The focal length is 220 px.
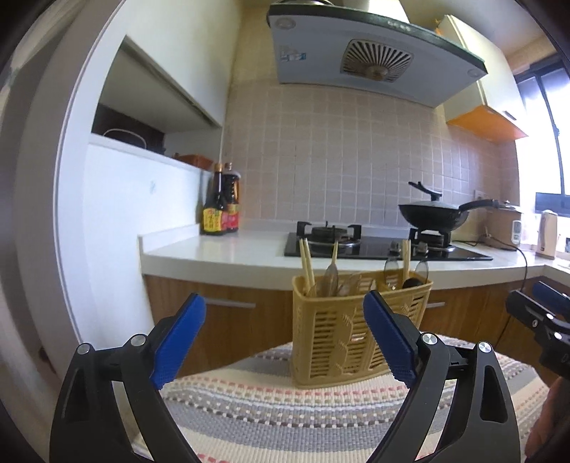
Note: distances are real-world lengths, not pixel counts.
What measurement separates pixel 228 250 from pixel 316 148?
0.67 metres

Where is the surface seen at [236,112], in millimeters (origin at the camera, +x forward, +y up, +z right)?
(951, 623, -242)

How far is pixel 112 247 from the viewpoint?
34.9 cm

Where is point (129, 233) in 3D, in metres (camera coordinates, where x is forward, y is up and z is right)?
(0.405, 0.009, -0.352)

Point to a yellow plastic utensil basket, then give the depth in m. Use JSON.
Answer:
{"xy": [342, 331], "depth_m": 0.229}

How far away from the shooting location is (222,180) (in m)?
0.84

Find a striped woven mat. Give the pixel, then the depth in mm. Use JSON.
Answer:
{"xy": [285, 402], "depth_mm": 220}

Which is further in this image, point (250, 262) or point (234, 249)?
point (234, 249)

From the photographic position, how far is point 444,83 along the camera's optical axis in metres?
0.64

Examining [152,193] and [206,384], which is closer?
[206,384]

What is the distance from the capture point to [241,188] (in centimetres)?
100.5

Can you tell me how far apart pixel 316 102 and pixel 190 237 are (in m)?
0.85

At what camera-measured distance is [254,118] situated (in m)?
0.95

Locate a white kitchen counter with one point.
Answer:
(221, 249)

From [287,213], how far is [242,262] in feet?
1.95

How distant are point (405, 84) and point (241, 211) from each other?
3.485 ft

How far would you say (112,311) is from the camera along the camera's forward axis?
0.33 metres

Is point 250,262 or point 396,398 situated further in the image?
point 250,262

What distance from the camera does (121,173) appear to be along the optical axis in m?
0.36

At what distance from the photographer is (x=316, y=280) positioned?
285 mm
